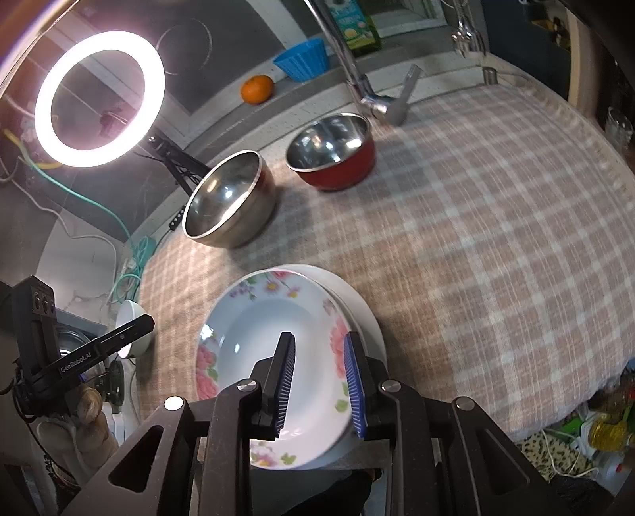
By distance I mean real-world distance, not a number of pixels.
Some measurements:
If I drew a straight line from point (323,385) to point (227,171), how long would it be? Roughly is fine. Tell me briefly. About 32 cm.
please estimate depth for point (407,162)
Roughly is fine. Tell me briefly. Depth: 26 cm.
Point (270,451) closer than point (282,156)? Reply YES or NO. YES.
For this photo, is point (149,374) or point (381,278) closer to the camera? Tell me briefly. It looks like point (381,278) is nearer.
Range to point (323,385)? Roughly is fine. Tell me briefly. Approximately 19 cm.
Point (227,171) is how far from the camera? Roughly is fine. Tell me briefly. Maybe 33 cm.
